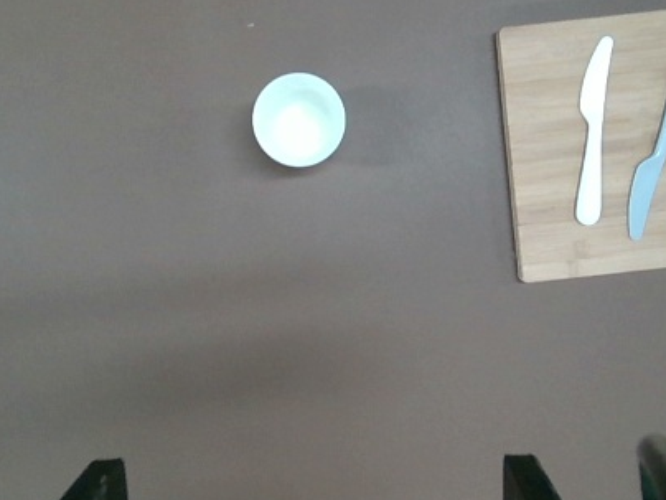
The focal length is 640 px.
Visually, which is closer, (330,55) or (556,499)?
(556,499)

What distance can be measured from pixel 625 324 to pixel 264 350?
1.149ft

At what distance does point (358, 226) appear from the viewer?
1.999 ft

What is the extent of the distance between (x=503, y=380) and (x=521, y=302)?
0.255 ft

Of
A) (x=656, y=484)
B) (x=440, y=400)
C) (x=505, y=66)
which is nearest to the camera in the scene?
(x=656, y=484)

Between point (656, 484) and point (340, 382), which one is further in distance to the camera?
point (340, 382)

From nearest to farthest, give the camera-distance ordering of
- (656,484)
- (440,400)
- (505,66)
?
(656,484), (505,66), (440,400)

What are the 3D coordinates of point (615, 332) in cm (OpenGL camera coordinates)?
(27.4, -8.0, -60.8)

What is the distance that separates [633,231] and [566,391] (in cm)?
16.7

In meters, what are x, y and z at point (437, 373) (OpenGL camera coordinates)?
(0.102, -0.120, -0.619)

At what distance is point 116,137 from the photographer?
61.0cm

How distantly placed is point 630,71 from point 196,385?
505 millimetres

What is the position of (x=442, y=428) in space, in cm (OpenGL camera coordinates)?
(10.7, -17.4, -62.3)

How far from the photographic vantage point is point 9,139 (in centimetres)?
61.4

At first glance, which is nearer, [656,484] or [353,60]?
[656,484]

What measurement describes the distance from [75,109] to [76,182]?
69 mm

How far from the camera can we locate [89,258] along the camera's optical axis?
0.622 meters

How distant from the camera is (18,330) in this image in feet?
2.070

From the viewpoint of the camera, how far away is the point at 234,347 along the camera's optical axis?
62.4 centimetres

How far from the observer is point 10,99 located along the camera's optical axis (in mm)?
611

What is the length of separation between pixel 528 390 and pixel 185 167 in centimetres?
39.4

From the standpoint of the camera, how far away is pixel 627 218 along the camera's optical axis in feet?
1.920

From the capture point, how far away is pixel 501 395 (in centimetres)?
61.8
